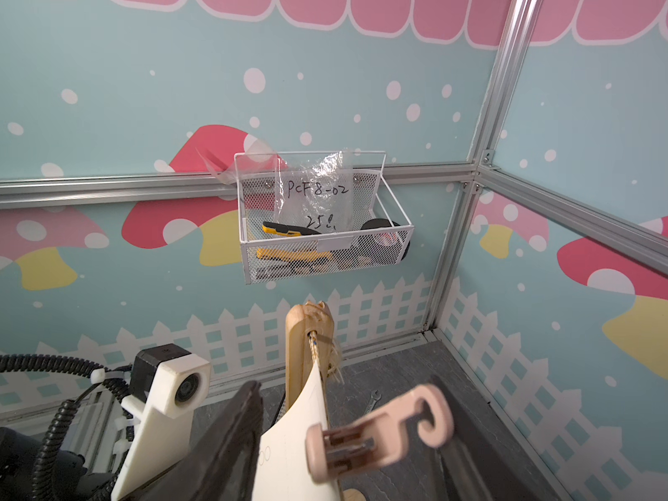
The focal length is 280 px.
Who's closer to the camera, the pink clothespin at column 377, row 437 or the spot at pixel column 291, row 341? Answer: The pink clothespin at column 377, row 437.
How far away from the viewer does the spot at pixel column 455, row 136 sit? (Unit: millimeters) Answer: 559 mm.
Work out whether the spot at pixel column 179, row 294 or the spot at pixel column 612, row 300 is the more distant one. Answer: The spot at pixel column 179, row 294.
